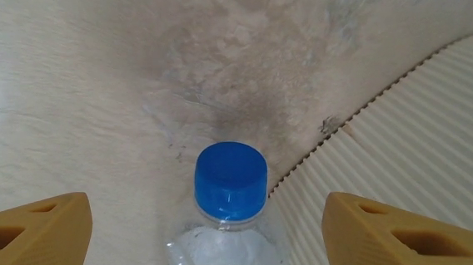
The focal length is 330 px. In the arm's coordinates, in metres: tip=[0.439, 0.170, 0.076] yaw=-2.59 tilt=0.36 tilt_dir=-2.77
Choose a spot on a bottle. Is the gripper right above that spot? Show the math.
Bottle: at (226, 241)
Spot straight below the gripper: (161, 105)
Error right in the image: about 0.016 m
Error up in the image: about -0.052 m
Image right, in the arm's axes = (cos(yaw), sin(yaw)) = (cos(-2.59), sin(-2.59)) = (-0.852, -0.524)
Image up, in the arm's axes = (-sin(yaw), cos(yaw)) = (0.524, -0.852)
Move = error right * image right + error up * image up = 0.016 * (-0.852, -0.524) + (-0.052) * (0.524, -0.852) = (-0.041, 0.036) m
Target = tip + move = (0.439, 0.170) + (-0.041, 0.036) = (0.398, 0.206) m
Length of the move = sqrt((-0.041)^2 + 0.036^2) = 0.055 m
Lined up (within 0.02 m)? 0.055 >= 0.02, so no
